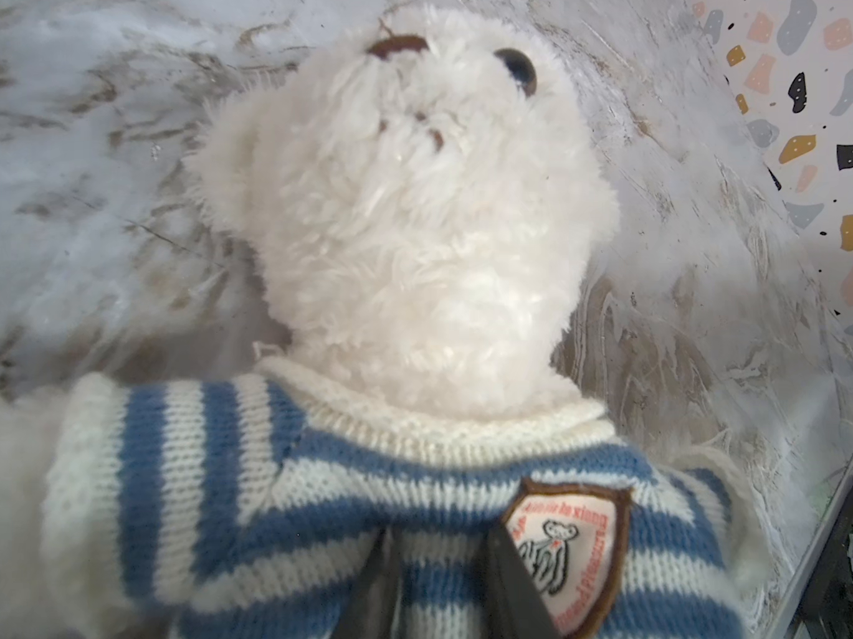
Determine whether the gripper, moving straight ahead, would come within 15mm of the badge located at x=567, y=522. Is it so? Answer yes or no.
No.
which way does the striped sweater located at x=222, y=493 need to move to get to the teddy bear located at x=94, y=506? left or right?
left
